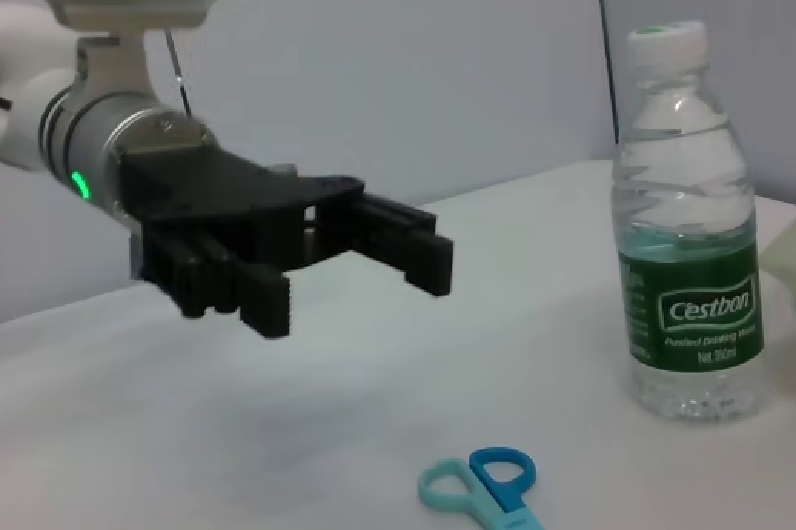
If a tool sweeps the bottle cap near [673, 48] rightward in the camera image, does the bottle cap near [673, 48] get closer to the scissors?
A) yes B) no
B) no
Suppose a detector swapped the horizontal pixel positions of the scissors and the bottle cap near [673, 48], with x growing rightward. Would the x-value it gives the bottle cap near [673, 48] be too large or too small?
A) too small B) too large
A) too small
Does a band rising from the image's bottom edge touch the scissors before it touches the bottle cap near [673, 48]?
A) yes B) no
A) yes
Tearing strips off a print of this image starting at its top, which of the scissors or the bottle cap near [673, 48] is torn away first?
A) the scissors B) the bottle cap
B) the bottle cap
